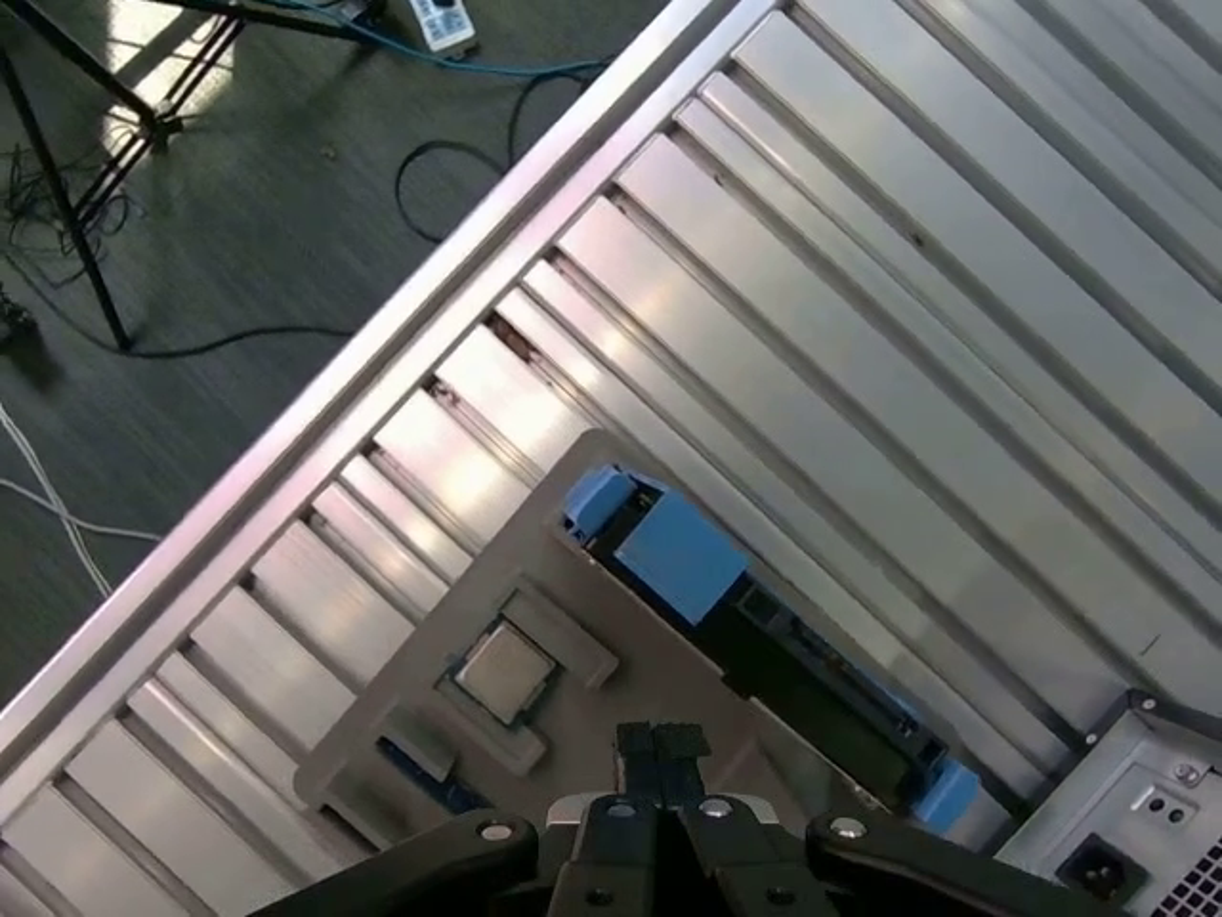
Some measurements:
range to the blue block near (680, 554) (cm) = 18.0
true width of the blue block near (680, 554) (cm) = 2.6
